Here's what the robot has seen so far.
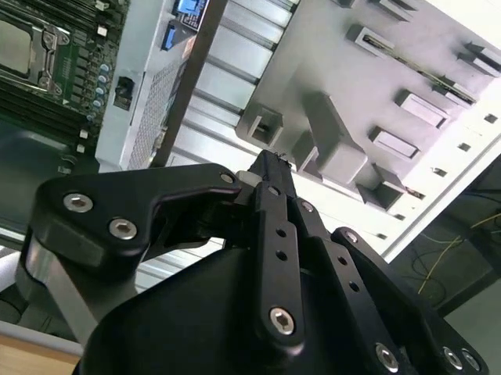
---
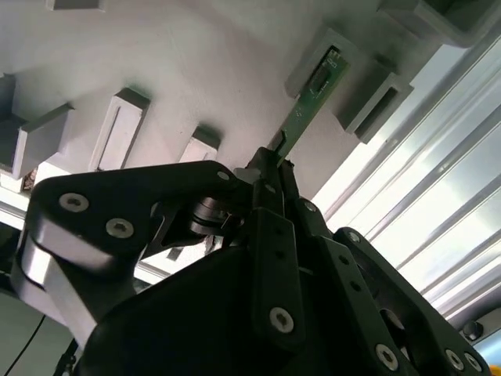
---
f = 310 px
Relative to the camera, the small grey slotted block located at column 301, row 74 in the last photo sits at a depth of 15.0 cm.
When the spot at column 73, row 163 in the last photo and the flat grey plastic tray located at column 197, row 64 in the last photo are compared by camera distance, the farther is the spot at column 73, row 163 in the last photo.
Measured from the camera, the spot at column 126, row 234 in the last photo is 7.1 cm away.
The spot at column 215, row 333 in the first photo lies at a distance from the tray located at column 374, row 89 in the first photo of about 33.2 cm.
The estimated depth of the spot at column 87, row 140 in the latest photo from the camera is 19.4 cm.
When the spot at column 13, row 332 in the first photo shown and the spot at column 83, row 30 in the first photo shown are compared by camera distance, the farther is the spot at column 13, row 332 in the first photo shown.
